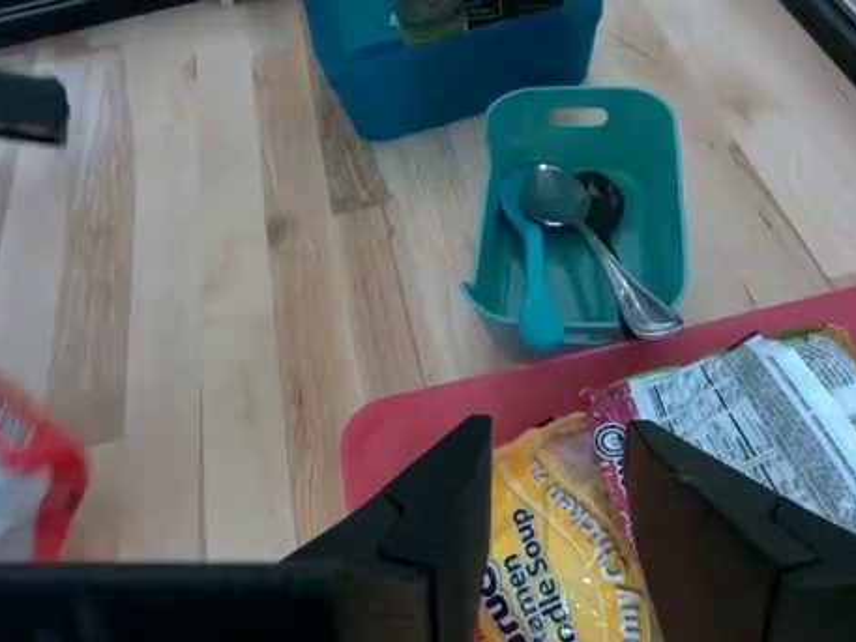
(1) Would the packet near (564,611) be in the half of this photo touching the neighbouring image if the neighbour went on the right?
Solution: yes
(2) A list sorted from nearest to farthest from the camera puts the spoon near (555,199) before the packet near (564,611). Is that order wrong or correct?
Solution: wrong
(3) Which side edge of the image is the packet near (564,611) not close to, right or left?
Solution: left
